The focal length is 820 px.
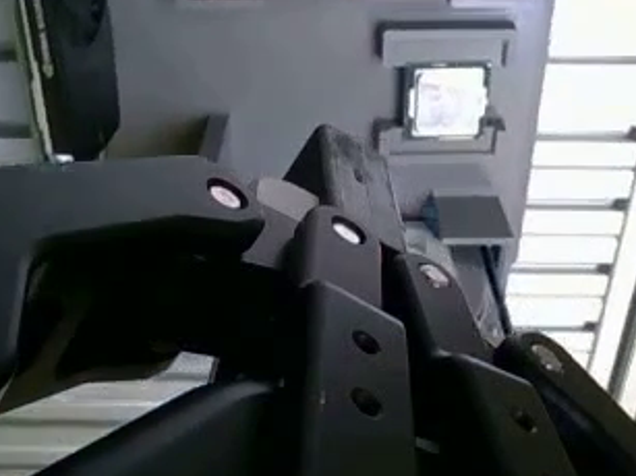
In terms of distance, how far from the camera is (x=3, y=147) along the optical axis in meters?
0.39

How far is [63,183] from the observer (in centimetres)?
9.4

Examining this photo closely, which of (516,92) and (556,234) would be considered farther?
(556,234)

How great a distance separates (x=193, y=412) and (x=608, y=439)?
0.06m

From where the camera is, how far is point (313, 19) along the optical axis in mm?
349

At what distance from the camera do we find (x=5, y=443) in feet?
1.65

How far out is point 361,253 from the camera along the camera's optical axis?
116mm

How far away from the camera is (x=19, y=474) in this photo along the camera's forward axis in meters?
0.52

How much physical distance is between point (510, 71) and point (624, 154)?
0.08 m

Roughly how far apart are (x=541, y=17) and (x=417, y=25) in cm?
5.4

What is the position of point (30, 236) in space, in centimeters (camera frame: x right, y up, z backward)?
(-2.9, 0.0, -8.2)

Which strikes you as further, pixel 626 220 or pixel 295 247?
pixel 626 220

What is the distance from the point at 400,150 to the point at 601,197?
0.11m

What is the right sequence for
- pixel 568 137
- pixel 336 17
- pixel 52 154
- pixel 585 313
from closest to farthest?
pixel 52 154 < pixel 336 17 < pixel 568 137 < pixel 585 313

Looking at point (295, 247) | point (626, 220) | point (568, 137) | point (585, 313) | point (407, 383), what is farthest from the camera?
point (585, 313)

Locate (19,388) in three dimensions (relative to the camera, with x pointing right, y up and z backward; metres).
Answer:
(-0.032, -0.016, -0.089)

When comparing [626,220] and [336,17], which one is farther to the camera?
[626,220]

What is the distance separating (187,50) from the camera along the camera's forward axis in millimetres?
356

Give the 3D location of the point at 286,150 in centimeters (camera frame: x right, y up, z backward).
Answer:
(-1.5, 4.2, -38.4)

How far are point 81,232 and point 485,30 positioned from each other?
28.9cm

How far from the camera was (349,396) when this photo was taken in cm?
8.3

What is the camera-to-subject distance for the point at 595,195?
0.41 m

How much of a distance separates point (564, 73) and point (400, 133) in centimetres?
8.0
